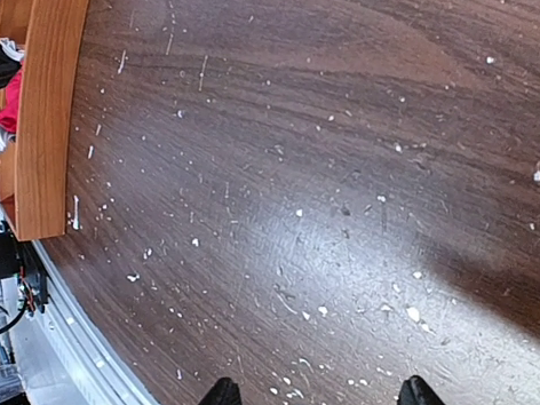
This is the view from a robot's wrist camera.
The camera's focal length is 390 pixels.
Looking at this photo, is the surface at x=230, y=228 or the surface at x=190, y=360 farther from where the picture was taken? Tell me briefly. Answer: Farther: the surface at x=190, y=360
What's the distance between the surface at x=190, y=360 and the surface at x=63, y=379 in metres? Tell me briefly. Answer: Looks like 0.34 m.
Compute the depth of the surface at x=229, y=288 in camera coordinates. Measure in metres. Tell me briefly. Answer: About 0.19 m.
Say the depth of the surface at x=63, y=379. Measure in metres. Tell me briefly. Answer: Somewhere near 0.44 m.
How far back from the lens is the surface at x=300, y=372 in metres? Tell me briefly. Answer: About 0.17 m from the camera.
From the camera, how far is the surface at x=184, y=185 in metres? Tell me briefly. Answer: Roughly 0.21 m from the viewpoint.
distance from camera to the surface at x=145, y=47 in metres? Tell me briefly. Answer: The surface at x=145, y=47 sits about 0.22 m away.
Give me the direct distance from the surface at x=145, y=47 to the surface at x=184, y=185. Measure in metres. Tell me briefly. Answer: About 0.09 m, straight-line.
